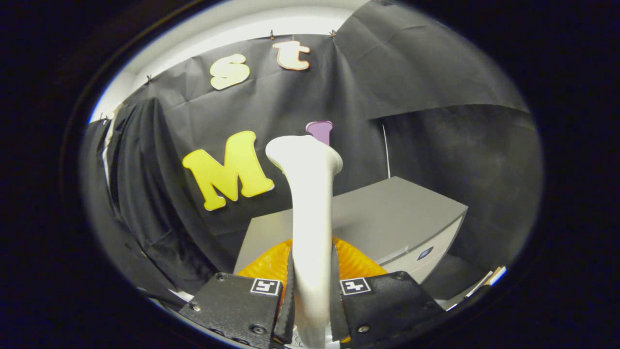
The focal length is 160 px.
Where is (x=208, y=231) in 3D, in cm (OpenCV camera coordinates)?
(-52.0, 30.6, 58.5)

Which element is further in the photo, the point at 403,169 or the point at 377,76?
the point at 403,169

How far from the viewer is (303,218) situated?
0.121 metres

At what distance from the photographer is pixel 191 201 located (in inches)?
21.00

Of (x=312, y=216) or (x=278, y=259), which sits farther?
(x=312, y=216)

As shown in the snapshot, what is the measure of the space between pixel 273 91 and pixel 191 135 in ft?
1.417

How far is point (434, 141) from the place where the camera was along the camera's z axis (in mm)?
445

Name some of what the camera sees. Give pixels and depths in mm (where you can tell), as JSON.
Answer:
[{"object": "white garment steamer", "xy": [310, 203], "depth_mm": 127}, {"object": "dark garment", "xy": [140, 193]}]

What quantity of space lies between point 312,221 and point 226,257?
83.1 centimetres

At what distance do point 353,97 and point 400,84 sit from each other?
0.319 meters

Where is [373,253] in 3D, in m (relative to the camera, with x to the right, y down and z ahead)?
(0.102, 0.153, 0.226)

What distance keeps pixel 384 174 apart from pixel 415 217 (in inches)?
23.16

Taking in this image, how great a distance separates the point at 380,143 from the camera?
76.9 cm

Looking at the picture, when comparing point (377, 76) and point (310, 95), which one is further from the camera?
point (310, 95)

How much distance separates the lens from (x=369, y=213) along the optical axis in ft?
1.178

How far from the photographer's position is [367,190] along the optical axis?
49.3cm

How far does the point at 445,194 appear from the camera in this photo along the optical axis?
1.502 ft

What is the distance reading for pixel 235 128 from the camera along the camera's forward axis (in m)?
0.567
